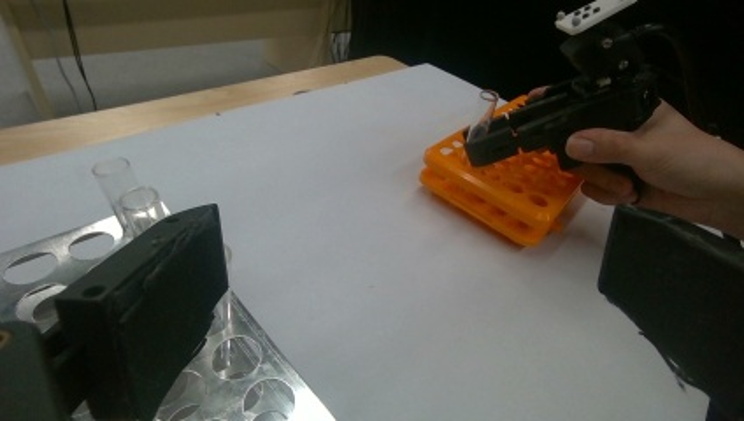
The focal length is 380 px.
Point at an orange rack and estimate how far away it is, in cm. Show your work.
Location: (515, 193)
Edges: (441, 142), (560, 213)
Size in pixels = sqrt((560 - 441)^2 + (213 - 142)^2) = 139 px
True size: about 12.2 cm
Depth = focal length * true size / size in pixels = 380 * 12.2 / 139 = 33.4 cm
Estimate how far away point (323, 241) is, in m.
0.308
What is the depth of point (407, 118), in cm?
50.0
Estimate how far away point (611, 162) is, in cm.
28.4
